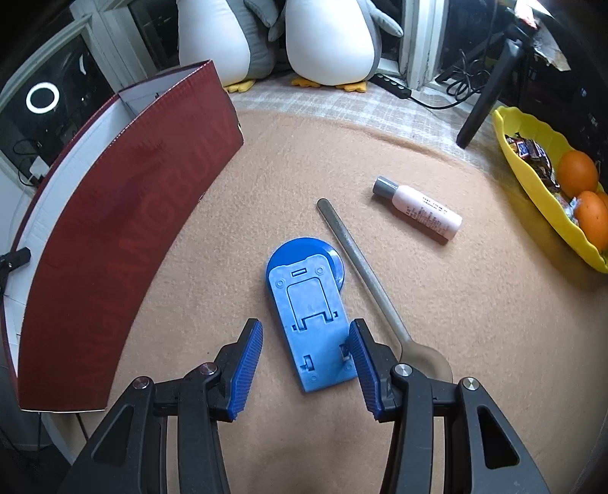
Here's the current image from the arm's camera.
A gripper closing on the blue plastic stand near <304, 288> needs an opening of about 4 cm.
